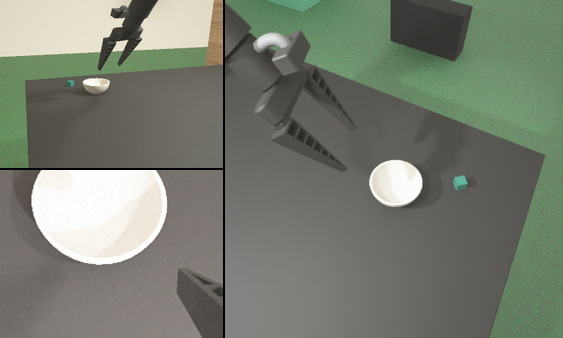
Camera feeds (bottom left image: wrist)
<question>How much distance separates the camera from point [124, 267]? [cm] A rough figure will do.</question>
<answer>29cm</answer>
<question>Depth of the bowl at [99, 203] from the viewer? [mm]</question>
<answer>303mm</answer>
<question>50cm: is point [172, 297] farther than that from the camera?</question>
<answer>no</answer>
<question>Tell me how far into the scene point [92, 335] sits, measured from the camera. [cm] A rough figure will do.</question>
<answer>27cm</answer>
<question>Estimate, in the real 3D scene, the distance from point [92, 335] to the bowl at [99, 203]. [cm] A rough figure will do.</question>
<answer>11cm</answer>
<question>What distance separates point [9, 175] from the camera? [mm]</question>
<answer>308mm</answer>
